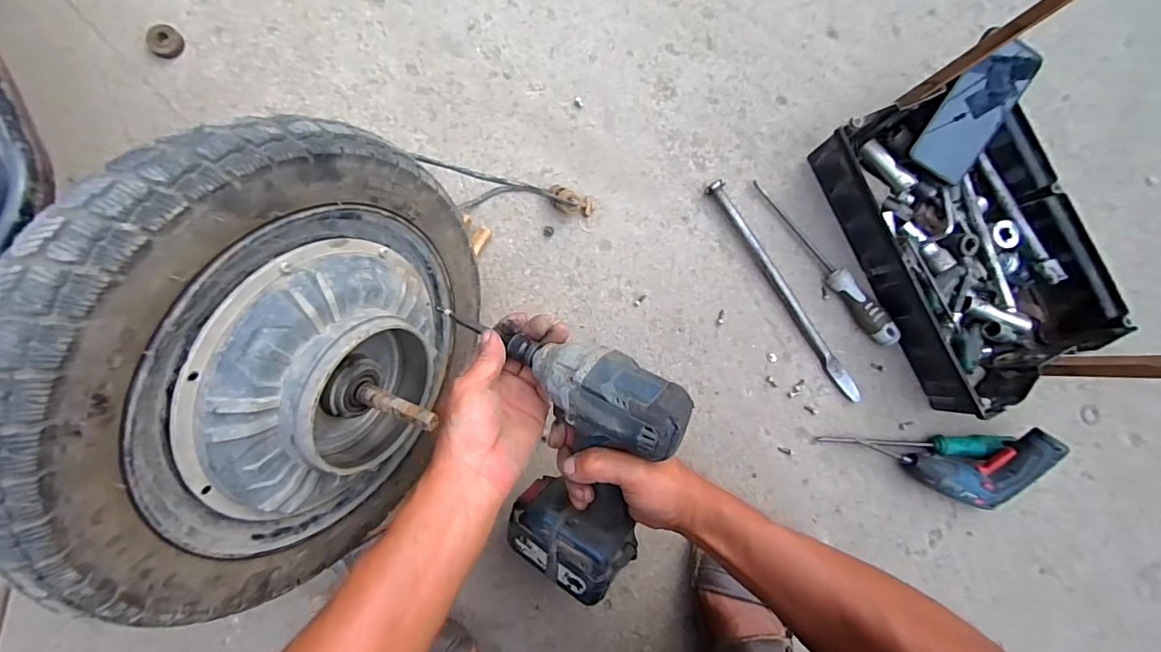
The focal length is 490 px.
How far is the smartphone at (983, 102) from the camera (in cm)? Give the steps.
Edge pixels: (1022, 41), (929, 171)
Actual span across the line of sight ≈ 18.0 cm
Span in the image = √((1022 - 929)² + (171 - 41)²) = 160 px
Distance = focal length × actual span / span in the image = 490 × 18.0 / 160 = 55.1 cm
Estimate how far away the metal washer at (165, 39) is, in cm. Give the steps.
Edge pixels: (145, 41), (184, 41)
Actual span across the line of sight ≈ 4.4 cm
Span in the image = 184 - 145 = 39 px
Distance = focal length × actual span / span in the image = 490 × 4.4 / 39 = 55.3 cm
